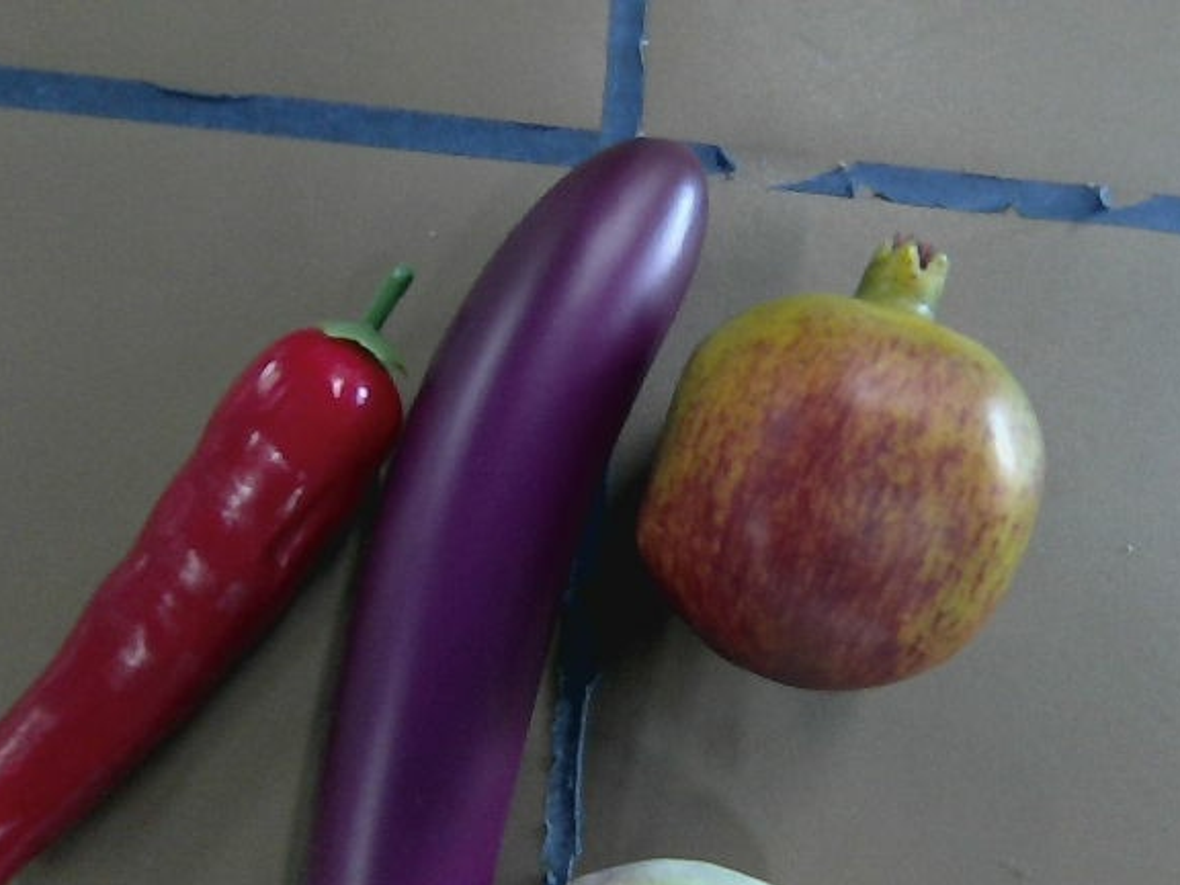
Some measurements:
Ignore everything else; how wide is the fruit at column 843, row 502? Report lengths in cm.
About 7.3 cm.
What is the distance between the camera and the fruit at column 843, row 502? Report lengths in cm.
About 15.4 cm.
